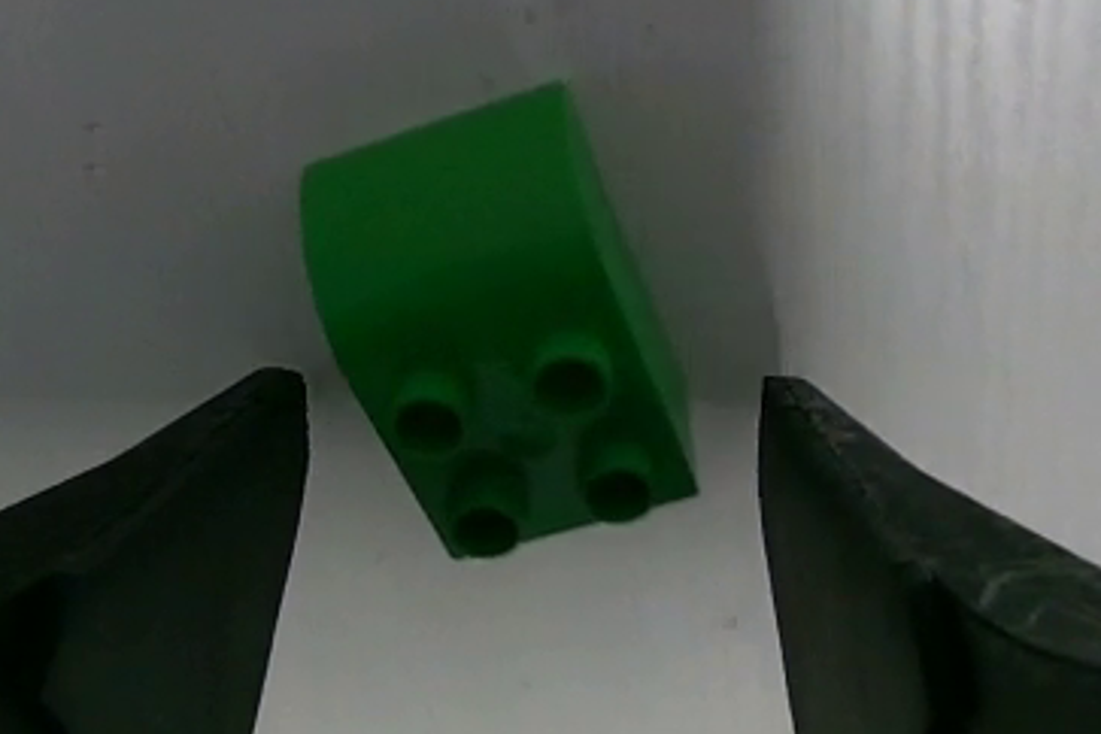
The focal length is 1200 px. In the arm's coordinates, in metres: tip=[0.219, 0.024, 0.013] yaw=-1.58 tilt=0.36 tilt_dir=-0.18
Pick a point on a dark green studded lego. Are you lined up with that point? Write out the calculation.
Dark green studded lego: at (501, 347)
Going straight down, the gripper lands at: (526, 400)
Gap right in the picture ≈ -0.002 m
Gap up in the picture ≈ 0.019 m
Picture right, in the arm's axes = (cos(yaw), sin(yaw)) = (cos(-1.58), sin(-1.58)) = (-0.009, -1.000)
Picture up, in the arm's axes = (-sin(yaw), cos(yaw)) = (1.000, -0.009)
Move = gap right × picture right + gap up × picture up = -0.002 × (-0.009, -1.000) + 0.019 × (1.000, -0.009) = (0.019, 0.002) m
New position = tip + move = (0.219, 0.024) + (0.019, 0.002) = (0.238, 0.026) m
Length of the move = √(0.019² + 0.002²) = 0.019 m
Lined up (within 0.02 m)? 0.019 < 0.02, so yes
